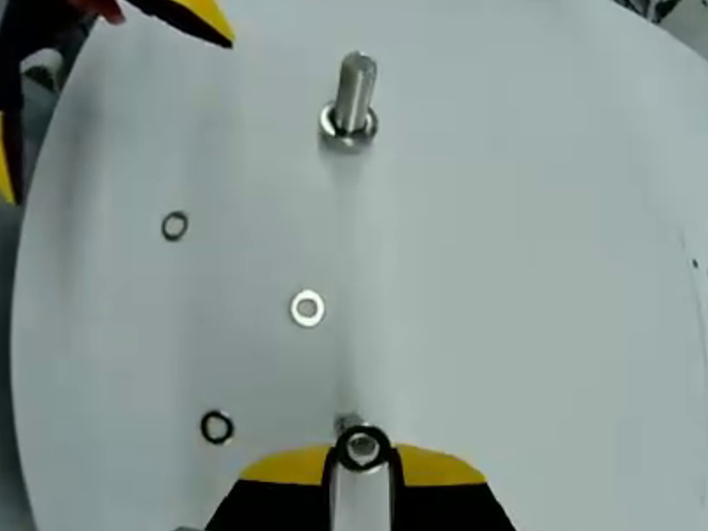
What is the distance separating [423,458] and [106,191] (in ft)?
0.79

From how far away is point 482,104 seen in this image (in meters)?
0.26

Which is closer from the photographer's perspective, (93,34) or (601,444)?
(601,444)

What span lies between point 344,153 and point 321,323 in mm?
110

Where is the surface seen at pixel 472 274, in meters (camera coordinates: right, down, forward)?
(0.072, 0.005, 0.219)

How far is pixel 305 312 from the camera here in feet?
0.66

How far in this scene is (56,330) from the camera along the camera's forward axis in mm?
176

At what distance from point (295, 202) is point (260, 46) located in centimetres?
15.0

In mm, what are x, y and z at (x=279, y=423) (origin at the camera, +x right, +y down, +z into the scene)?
(-39, 83, 181)

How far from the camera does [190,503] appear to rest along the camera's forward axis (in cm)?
16.0

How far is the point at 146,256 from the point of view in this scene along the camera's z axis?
198mm

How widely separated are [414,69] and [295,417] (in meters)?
0.26

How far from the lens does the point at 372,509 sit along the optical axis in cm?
17.2

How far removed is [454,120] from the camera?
0.833ft

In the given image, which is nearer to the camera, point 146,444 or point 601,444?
point 146,444

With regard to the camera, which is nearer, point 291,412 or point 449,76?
point 291,412

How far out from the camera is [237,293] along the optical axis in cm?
19.9
